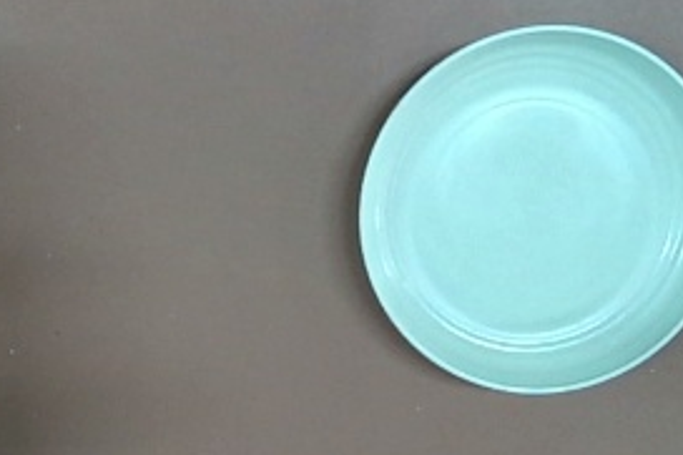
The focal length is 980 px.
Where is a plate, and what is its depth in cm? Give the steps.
Pixel: (546, 197)
Edges: (544, 26), (544, 390)
Size in the image = 390 − 26 = 364 px
True size ≈ 19.8 cm
Distance = focal length × true size ÷ size in the image = 980 × 19.8 ÷ 364 = 53.3 cm
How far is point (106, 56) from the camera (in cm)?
53.5
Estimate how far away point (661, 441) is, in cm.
55.9
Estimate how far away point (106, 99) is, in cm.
53.8
